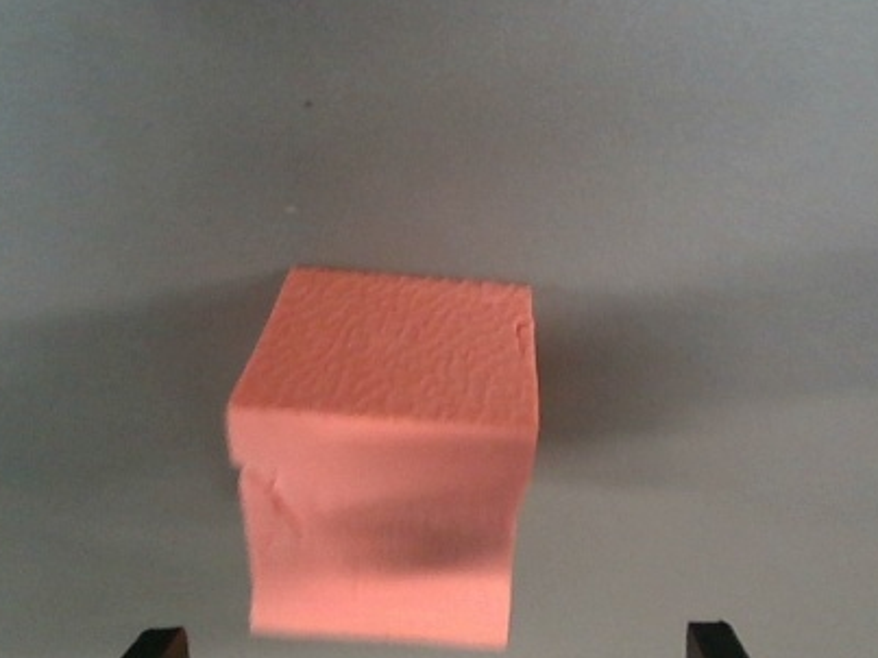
Input: Does the orange block measure less than 9 centimetres from side to side? Reply YES or NO.
Output: YES.
Input: real length of the orange block, in centimetres? Answer in a sentence.
Output: The overall length of the orange block works out to 8.7 centimetres.
